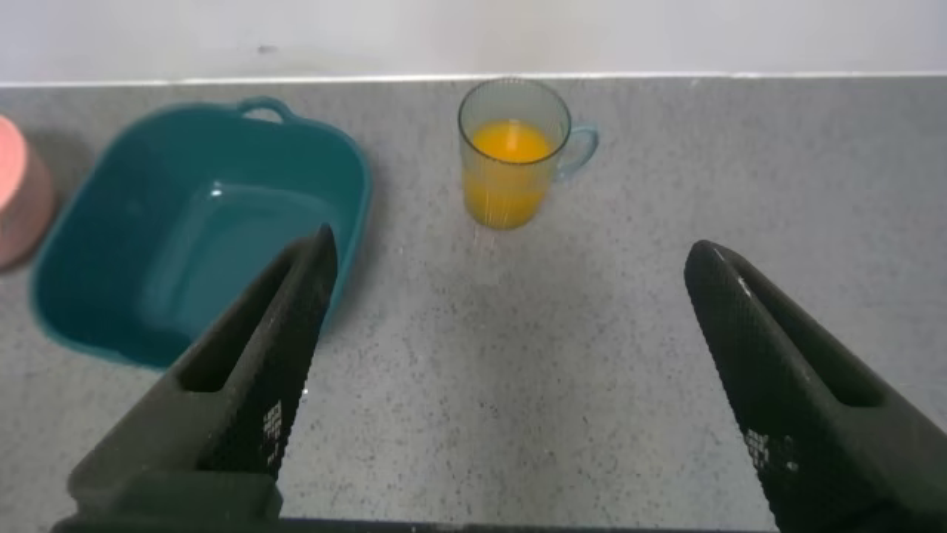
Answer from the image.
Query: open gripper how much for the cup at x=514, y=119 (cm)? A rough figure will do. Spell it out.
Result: eleven centimetres
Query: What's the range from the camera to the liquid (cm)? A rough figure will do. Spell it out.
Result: thirty-seven centimetres
